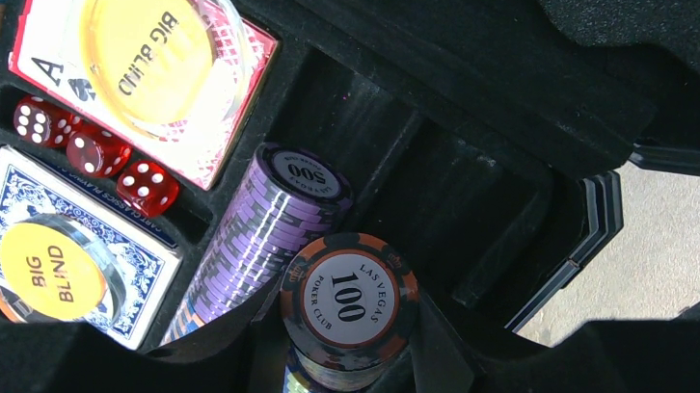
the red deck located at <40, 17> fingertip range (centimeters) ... 14.6
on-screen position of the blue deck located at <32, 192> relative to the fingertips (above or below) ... above
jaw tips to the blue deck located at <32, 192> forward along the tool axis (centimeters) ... 4.7
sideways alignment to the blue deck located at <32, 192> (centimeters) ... 13.9 to the left
